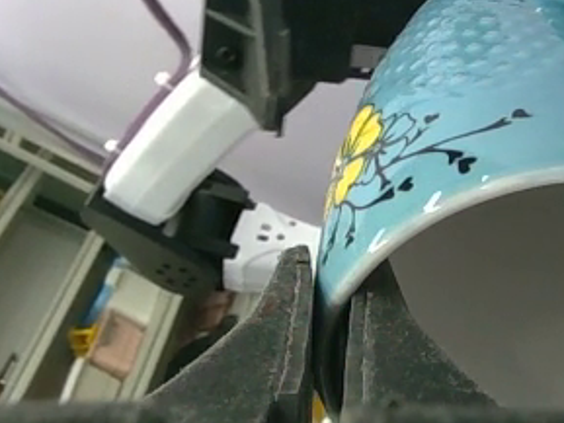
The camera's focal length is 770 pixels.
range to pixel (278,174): 936mm.
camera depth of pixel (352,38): 309mm.
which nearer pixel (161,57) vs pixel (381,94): Pixel (381,94).
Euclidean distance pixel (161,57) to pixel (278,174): 197mm.
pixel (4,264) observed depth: 2618mm.
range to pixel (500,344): 164mm.
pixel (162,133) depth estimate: 524mm.
